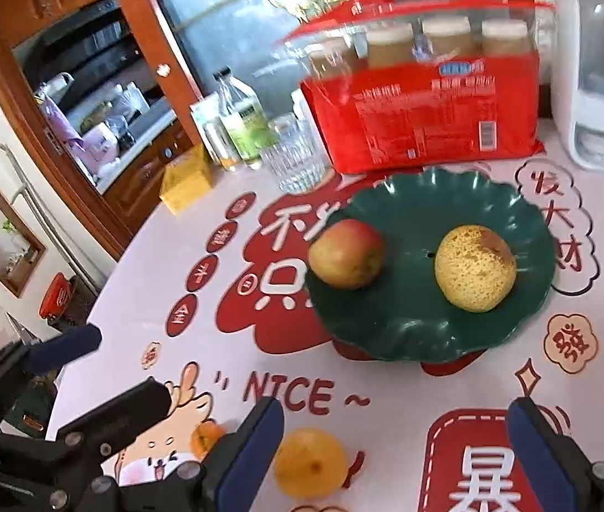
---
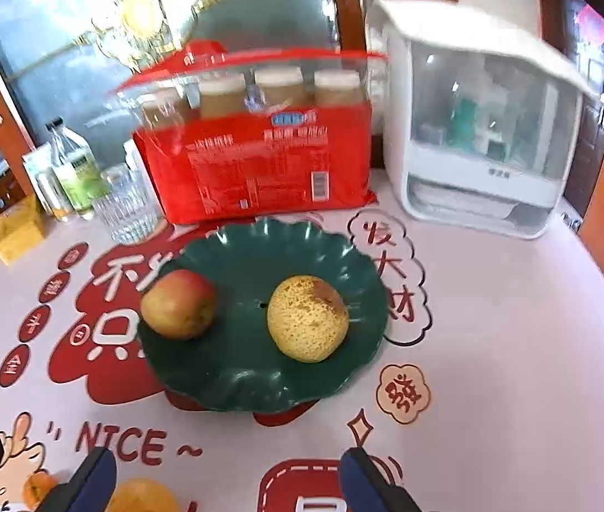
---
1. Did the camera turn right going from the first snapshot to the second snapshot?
yes
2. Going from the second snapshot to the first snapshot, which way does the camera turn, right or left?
left
